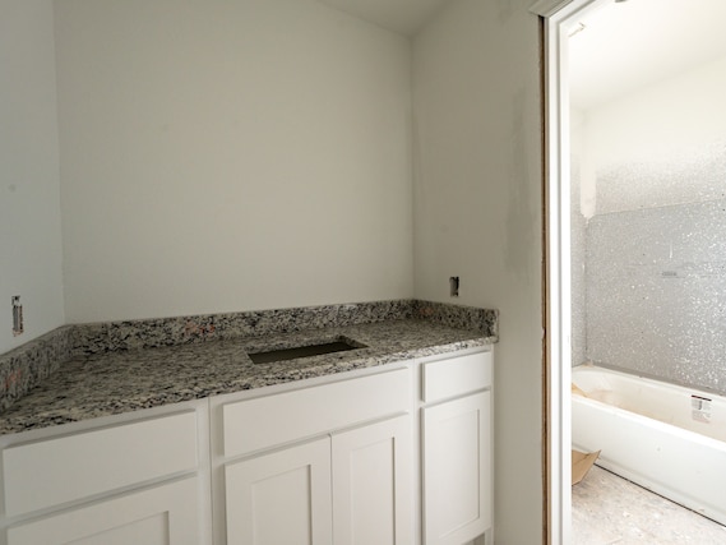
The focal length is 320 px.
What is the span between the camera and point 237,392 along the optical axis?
2.79ft

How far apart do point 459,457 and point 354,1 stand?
200cm

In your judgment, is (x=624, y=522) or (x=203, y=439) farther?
(x=624, y=522)

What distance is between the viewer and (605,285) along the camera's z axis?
247 cm

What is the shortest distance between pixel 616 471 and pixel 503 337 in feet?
4.34

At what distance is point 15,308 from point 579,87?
313 cm

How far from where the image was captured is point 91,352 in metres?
1.11

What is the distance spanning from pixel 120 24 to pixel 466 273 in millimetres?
1576

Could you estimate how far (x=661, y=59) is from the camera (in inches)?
74.3

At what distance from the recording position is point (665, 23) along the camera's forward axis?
1566mm

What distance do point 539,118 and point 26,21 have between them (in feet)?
5.09

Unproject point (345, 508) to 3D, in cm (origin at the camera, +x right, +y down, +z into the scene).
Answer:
(-5, 71, 98)

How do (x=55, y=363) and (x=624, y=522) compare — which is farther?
(x=624, y=522)

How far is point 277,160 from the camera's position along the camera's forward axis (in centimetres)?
142

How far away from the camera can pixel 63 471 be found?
0.68m

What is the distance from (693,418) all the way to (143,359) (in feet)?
9.81

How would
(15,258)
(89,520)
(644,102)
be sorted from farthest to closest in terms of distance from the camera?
1. (644,102)
2. (15,258)
3. (89,520)

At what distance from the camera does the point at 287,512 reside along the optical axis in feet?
2.95

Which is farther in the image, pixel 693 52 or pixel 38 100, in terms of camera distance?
pixel 693 52

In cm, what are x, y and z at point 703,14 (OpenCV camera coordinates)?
(166, -126, 150)

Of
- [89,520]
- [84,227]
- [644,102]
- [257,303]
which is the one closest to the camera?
[89,520]

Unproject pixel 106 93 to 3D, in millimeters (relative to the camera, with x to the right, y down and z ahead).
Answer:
(-865, -606, 1142)

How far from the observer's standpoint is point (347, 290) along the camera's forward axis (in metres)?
1.59
